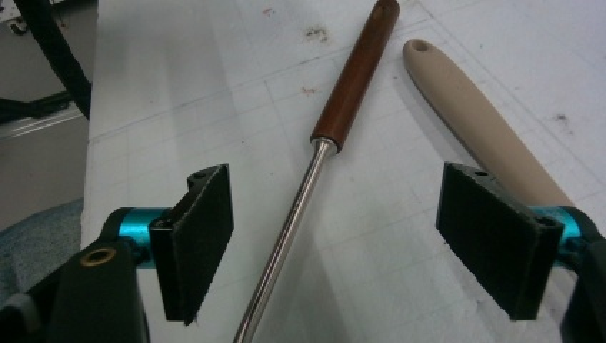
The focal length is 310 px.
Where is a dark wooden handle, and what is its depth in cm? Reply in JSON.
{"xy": [339, 112], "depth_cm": 16.0}
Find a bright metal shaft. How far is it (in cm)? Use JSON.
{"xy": [325, 146], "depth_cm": 15.3}
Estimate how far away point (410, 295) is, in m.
0.13
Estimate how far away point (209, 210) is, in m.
0.08
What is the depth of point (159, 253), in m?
0.07
